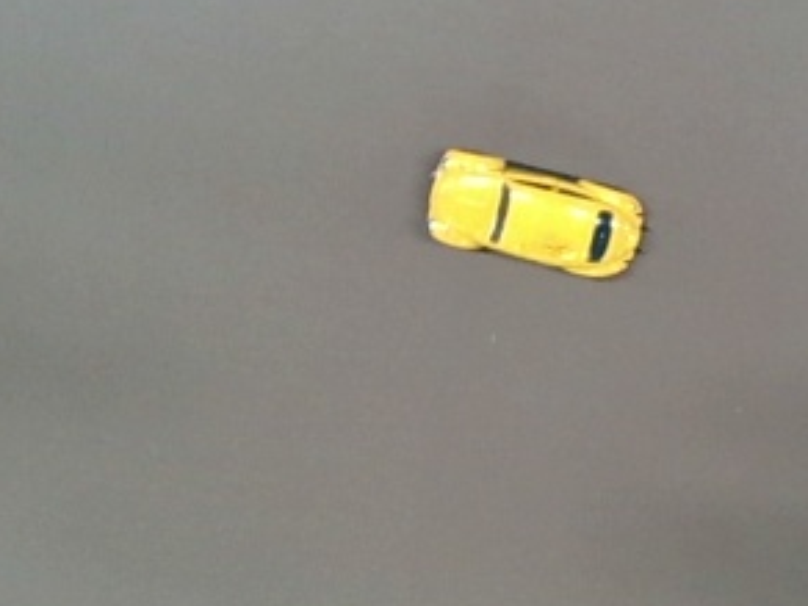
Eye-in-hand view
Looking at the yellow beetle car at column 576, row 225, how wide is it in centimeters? Approx. 4.5 cm
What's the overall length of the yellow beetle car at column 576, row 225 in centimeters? Approx. 10.6 cm
